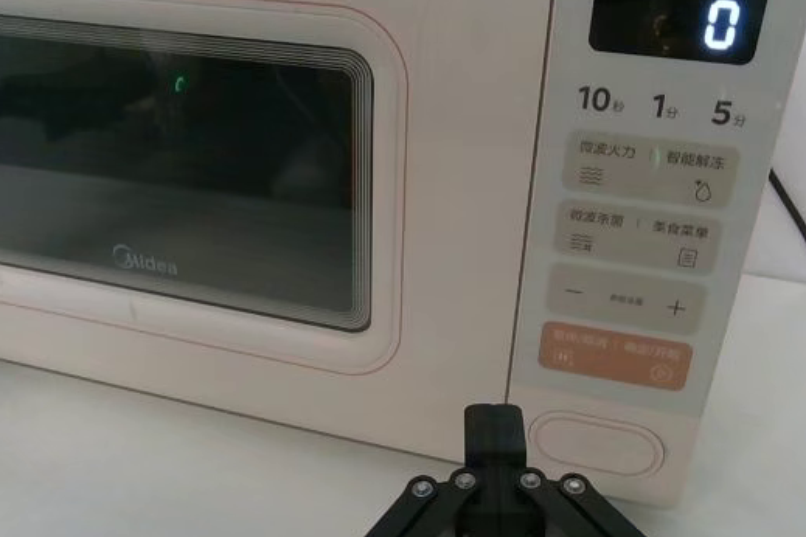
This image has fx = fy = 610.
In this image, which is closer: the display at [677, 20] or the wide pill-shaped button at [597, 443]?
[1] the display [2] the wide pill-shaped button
1
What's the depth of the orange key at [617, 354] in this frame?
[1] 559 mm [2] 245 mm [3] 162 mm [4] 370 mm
2
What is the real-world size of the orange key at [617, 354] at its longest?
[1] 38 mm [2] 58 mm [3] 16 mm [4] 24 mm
2
